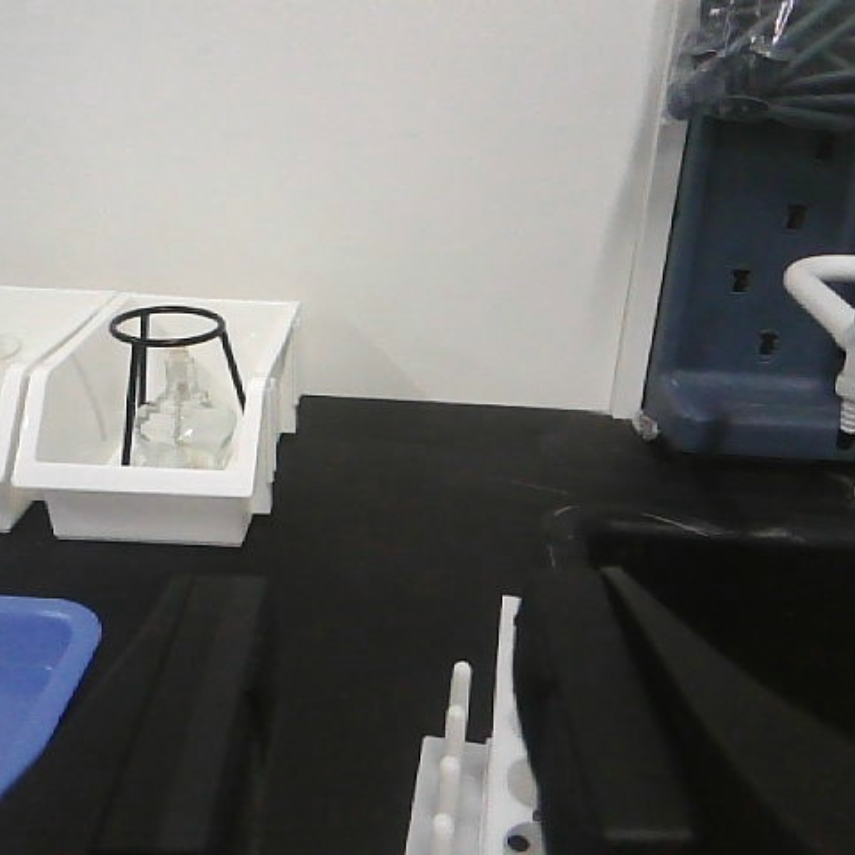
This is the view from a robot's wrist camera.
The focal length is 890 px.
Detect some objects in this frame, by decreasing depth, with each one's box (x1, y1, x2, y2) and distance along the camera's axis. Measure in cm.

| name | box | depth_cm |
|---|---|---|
| clear glass bottle | [132, 347, 237, 468] | 64.3 |
| white plastic bin | [14, 294, 299, 545] | 61.2 |

